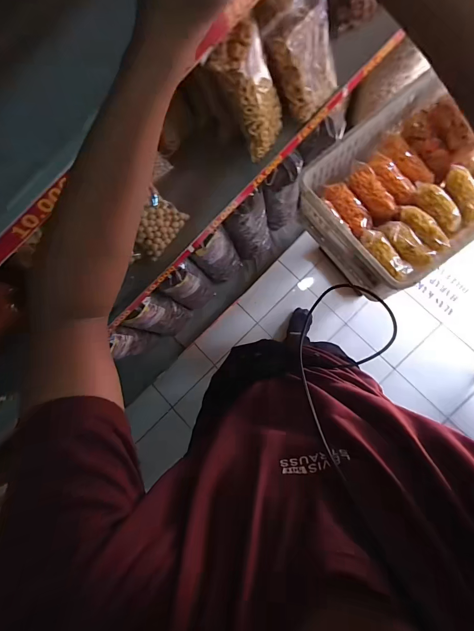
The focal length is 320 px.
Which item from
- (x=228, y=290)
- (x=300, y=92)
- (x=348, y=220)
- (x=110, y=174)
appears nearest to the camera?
(x=110, y=174)

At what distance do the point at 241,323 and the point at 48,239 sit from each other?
3.965ft

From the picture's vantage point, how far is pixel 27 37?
45.0 cm

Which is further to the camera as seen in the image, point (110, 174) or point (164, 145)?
point (164, 145)

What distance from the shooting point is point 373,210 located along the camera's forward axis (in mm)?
918

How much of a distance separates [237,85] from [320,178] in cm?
46.1

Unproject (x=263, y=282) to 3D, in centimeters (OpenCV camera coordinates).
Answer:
(12.7, -16.0, 151.5)

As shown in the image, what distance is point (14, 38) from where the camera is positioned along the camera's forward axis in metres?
0.444

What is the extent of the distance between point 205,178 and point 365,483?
27.05 inches

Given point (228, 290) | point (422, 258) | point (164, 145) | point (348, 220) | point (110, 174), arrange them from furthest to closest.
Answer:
point (228, 290) > point (348, 220) > point (422, 258) > point (164, 145) > point (110, 174)

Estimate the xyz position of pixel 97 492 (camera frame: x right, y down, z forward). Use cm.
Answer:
(-10.7, 13.5, 24.1)

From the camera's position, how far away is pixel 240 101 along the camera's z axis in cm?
56.2

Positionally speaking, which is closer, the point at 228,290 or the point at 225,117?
the point at 225,117

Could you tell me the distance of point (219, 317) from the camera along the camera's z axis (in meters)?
1.405

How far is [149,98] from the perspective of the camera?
238mm

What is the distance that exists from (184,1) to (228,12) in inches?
7.40

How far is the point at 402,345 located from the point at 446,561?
140.3 cm

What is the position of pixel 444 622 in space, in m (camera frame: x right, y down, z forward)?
(0.107, 0.157, 0.162)

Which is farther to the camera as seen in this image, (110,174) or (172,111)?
(172,111)

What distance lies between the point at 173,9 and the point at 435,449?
1.218ft

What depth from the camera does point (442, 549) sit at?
0.186 meters

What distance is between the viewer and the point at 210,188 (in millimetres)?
738

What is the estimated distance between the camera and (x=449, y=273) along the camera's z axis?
1428 mm
